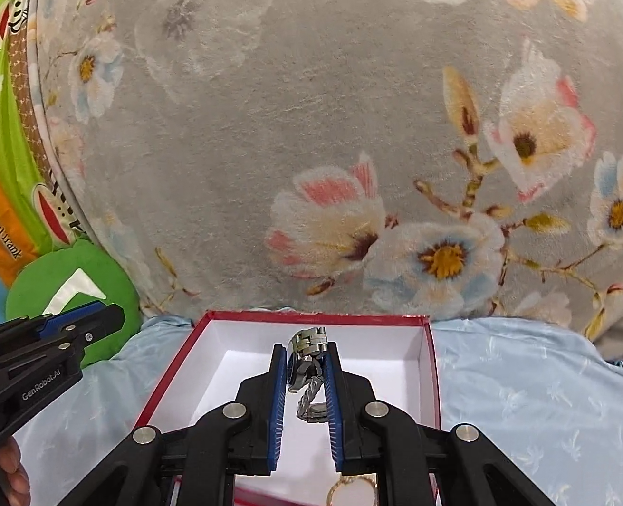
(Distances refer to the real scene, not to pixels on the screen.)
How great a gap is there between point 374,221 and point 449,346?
8.58 inches

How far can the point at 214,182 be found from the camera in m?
0.39

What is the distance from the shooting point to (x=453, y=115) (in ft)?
0.92

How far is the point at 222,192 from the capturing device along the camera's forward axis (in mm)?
399

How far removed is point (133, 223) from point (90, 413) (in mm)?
362

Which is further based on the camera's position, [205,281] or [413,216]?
[205,281]

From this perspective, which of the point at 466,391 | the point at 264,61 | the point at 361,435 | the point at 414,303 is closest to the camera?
the point at 361,435

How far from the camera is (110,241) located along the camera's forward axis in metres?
0.54

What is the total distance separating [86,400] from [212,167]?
0.48 meters

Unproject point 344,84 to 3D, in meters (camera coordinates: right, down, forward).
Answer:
(0.036, -0.186, 0.285)

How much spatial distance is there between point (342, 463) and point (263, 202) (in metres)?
0.36

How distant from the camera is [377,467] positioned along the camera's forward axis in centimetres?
5.8

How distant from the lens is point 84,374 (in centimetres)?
45.2

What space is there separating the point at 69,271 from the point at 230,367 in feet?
1.48

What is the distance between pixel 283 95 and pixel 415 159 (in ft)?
0.55

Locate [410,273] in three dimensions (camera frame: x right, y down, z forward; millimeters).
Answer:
(145, 29, 414)

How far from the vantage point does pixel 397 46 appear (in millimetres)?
250

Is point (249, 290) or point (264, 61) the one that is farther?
point (249, 290)

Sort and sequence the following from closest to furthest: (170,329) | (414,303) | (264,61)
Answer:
(264,61) → (414,303) → (170,329)

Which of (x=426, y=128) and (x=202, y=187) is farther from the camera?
(x=202, y=187)

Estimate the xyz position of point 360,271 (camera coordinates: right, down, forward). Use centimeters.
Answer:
(7.3, 2.7, 43.3)

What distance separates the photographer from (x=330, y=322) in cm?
38.7

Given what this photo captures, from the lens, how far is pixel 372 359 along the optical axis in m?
0.41
